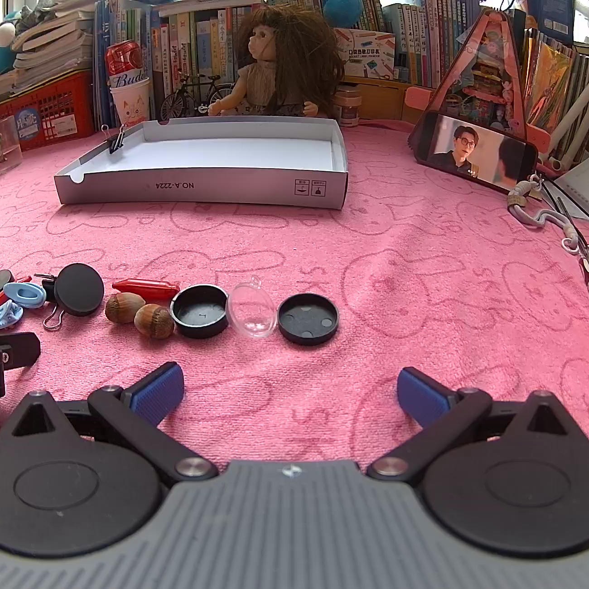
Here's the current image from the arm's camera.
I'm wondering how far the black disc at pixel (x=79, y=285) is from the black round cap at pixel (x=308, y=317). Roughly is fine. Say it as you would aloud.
One hundred forty-two millimetres

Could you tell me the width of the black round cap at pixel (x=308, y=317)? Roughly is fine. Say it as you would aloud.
Thirty-four millimetres

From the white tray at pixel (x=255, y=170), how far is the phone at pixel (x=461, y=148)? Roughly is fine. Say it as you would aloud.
Two hundred ninety-one millimetres

